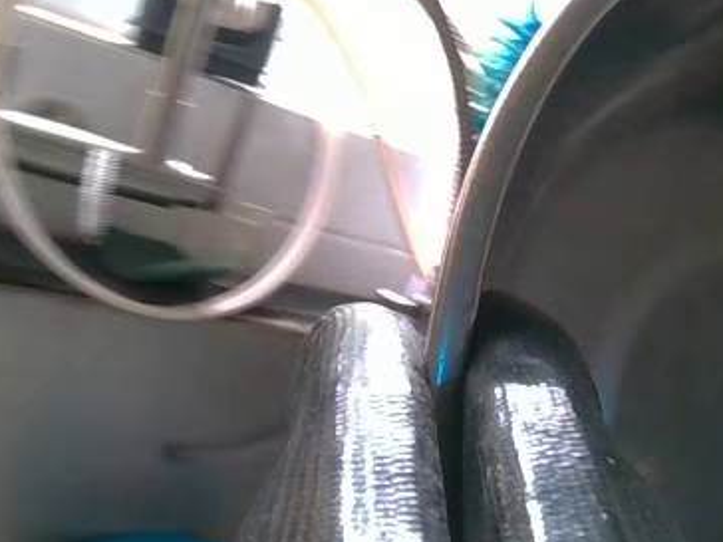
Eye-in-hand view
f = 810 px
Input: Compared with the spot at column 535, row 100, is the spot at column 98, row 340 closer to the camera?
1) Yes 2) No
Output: 2
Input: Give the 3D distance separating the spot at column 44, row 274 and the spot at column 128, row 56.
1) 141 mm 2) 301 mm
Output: 1
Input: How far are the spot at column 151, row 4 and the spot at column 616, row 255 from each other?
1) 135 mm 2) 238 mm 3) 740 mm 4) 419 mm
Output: 4
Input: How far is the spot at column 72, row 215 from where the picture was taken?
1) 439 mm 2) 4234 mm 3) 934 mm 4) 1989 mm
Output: 1
